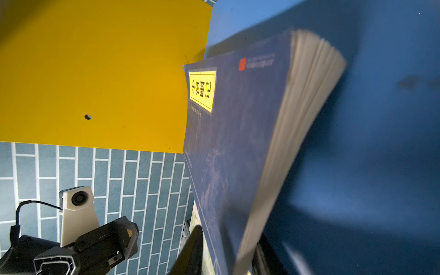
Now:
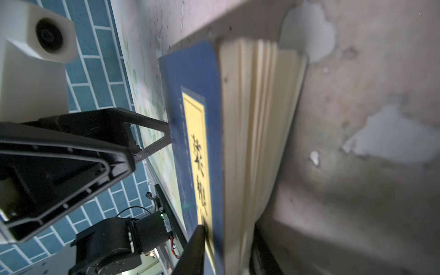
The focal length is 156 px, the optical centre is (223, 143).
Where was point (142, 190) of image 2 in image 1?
[172, 255]
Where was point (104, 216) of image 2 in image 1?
[138, 273]
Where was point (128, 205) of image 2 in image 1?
[157, 267]
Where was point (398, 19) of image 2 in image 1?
out of view
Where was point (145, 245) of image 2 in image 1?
out of view
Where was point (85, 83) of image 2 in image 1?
[169, 177]
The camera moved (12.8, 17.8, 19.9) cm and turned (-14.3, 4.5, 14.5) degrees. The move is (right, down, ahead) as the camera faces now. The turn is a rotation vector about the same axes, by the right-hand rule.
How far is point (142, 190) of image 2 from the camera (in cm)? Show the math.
Match in image 1: (172, 255)
Lens distortion: small, but non-square pixels can throw off triangulation
Estimated depth ~ 60.7 cm
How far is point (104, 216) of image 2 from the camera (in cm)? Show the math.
Match in image 1: (138, 273)
Lens distortion: small, but non-square pixels can throw off triangulation
Estimated depth ~ 55.9 cm
